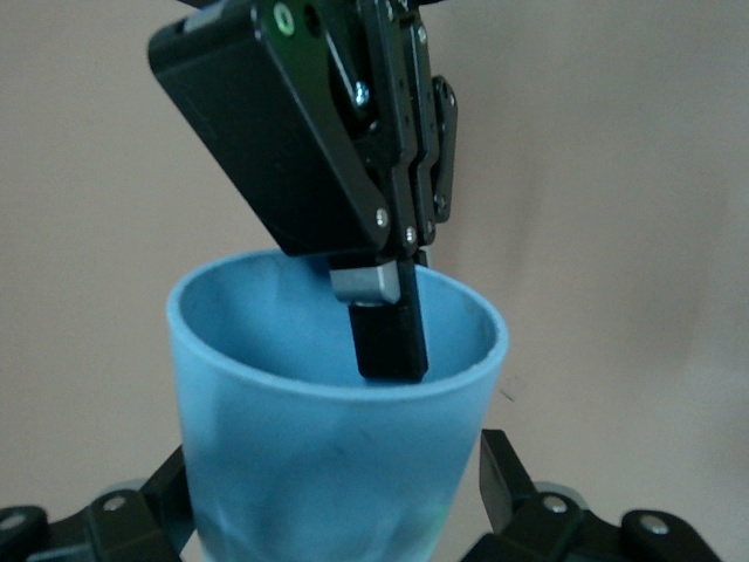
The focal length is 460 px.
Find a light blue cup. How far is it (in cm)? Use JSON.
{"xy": [316, 463], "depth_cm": 9.3}
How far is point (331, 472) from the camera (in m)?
0.094
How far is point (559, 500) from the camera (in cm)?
10.6
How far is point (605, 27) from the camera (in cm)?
41.0
